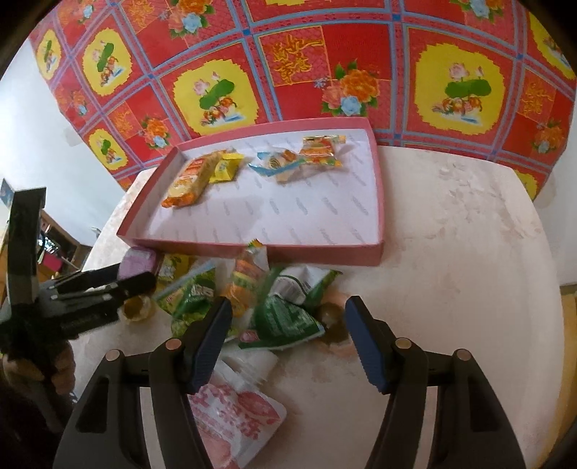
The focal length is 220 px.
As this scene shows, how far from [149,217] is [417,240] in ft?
1.01

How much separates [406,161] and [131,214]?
1.102 ft

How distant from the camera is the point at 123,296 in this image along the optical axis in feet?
0.47

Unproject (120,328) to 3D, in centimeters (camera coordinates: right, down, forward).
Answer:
(-18.0, 9.2, 17.2)

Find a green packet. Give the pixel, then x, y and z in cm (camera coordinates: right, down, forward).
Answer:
(285,318), at (-0.2, 4.3, 12.1)

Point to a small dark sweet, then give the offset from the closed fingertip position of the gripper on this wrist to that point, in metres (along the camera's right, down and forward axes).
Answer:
(330, 314), offset (0.024, 0.009, 0.001)

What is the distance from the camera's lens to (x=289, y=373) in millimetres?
128

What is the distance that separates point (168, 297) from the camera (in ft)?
0.49

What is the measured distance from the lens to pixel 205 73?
0.19 metres

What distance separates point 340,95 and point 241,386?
279 millimetres

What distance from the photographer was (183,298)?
144mm

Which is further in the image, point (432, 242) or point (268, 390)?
point (432, 242)

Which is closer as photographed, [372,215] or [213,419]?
[213,419]

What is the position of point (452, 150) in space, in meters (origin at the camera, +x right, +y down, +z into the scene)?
(0.207, -0.116, 0.207)

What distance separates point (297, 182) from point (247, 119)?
0.12 metres

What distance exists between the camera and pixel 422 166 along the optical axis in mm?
200

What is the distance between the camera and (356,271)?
0.518 feet

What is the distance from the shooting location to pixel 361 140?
235mm

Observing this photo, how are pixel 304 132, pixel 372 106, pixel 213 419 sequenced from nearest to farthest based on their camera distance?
pixel 213 419
pixel 372 106
pixel 304 132
